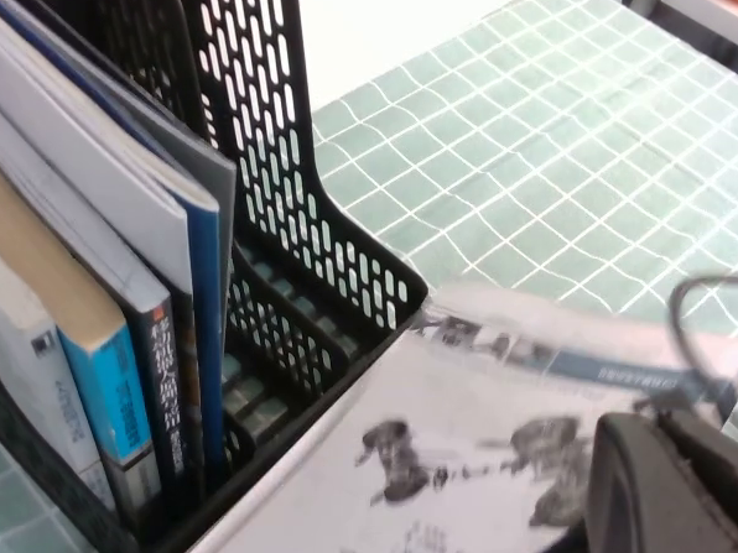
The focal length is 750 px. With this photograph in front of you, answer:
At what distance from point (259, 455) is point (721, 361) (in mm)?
411

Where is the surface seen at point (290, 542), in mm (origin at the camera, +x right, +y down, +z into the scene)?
(-41, 139, 395)

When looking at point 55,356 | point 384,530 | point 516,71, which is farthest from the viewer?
point 516,71

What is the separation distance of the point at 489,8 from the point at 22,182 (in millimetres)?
736

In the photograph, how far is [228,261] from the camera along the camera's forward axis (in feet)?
0.969

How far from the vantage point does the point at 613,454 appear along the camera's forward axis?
0.105m

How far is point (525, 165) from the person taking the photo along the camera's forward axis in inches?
30.25

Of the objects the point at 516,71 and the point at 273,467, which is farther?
the point at 516,71

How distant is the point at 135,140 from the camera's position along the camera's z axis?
0.905 ft

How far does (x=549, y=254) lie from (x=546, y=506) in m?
0.309

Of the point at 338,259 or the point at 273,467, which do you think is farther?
the point at 338,259

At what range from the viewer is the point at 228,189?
266 mm

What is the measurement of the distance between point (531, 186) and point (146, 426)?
493 millimetres

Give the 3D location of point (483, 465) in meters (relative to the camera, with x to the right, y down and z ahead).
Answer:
(0.067, 0.111, 0.442)

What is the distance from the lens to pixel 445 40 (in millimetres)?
890

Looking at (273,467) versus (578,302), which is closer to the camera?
(273,467)

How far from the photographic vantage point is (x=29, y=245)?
312 mm

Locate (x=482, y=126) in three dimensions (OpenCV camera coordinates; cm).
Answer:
(12.0, -15.9, 79.8)

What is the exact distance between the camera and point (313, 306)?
620 millimetres

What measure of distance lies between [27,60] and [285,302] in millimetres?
247

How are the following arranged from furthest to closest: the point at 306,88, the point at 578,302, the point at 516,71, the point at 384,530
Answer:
the point at 516,71, the point at 578,302, the point at 306,88, the point at 384,530

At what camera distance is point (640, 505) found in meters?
0.087

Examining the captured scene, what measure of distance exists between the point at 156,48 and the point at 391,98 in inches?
14.87
